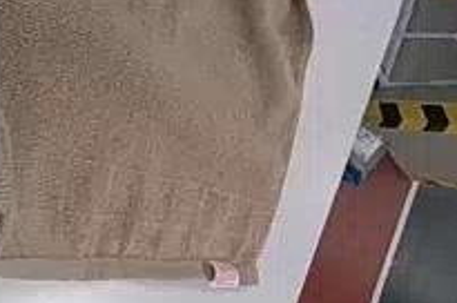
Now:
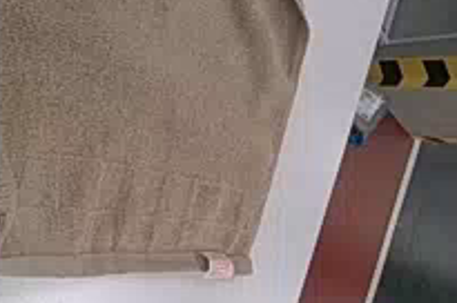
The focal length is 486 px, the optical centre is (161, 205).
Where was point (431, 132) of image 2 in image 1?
[429, 175]
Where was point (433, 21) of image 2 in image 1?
[434, 66]
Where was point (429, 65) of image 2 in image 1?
[428, 110]
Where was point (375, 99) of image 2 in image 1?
[374, 139]
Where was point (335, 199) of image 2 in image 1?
[330, 237]
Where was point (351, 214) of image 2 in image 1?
[345, 253]
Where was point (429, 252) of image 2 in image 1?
[423, 295]
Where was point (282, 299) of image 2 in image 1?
out of view
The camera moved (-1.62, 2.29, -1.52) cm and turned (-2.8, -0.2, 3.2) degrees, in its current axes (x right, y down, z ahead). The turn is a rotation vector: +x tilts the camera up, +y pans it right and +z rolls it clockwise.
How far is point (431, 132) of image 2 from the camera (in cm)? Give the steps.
In image 1: (429, 175)
Lens distortion: small
Corrected for the turn = (429, 175) rotated by (2.8, 0.2, -3.2) degrees = (430, 136)
Shift in y = 136 − 132 = 4 px, too small to triangulate
Depth ≈ 254.2 cm
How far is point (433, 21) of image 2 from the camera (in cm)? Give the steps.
In image 1: (434, 66)
Lens distortion: small
Corrected for the turn = (434, 66) rotated by (2.8, 0.2, -3.2) degrees = (432, 24)
Shift in y = 24 − 21 = 3 px, too small to triangulate
Depth ≈ 202.8 cm
